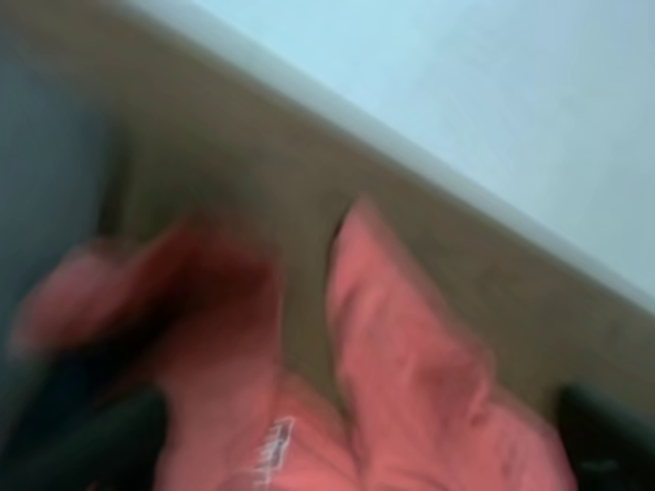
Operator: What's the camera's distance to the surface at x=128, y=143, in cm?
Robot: 31.9
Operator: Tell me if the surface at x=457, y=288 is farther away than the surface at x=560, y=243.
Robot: No
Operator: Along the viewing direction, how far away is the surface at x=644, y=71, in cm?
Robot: 36.5
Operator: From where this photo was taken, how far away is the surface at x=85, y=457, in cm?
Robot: 6.8
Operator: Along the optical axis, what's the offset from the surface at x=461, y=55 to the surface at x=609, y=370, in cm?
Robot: 12.0
